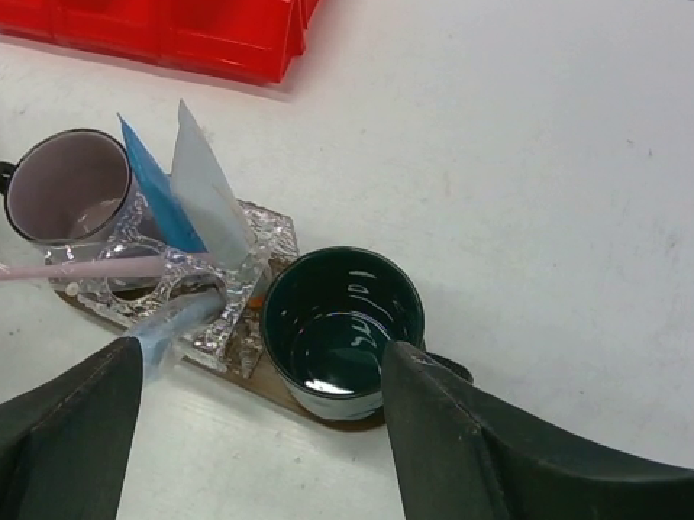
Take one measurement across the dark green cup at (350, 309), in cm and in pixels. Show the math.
Physical size: about 9.1 cm
Opposite edges: (293, 394), (386, 258)
Size in the image = sqrt((386 - 293)^2 + (394 - 258)^2) = 165 px
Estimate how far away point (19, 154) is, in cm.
54.0
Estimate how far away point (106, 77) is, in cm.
56.2
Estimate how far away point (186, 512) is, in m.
0.388
